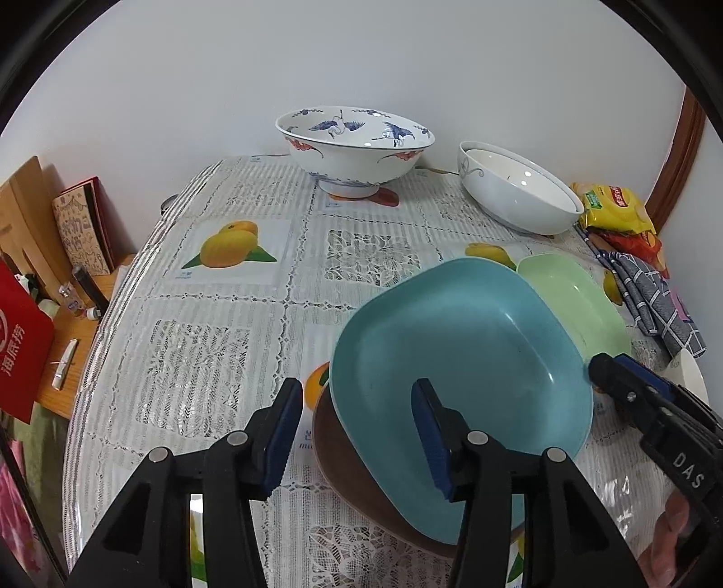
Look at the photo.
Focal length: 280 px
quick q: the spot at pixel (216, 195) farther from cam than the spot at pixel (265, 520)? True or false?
True.

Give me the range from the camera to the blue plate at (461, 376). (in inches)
5.8 in.

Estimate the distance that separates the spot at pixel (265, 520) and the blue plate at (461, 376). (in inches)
5.4 in.

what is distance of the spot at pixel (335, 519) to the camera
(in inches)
4.7 in.

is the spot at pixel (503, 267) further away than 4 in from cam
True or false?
True.

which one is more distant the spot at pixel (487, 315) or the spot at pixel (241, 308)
The spot at pixel (241, 308).

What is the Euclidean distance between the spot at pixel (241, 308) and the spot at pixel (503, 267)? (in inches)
7.2 in.

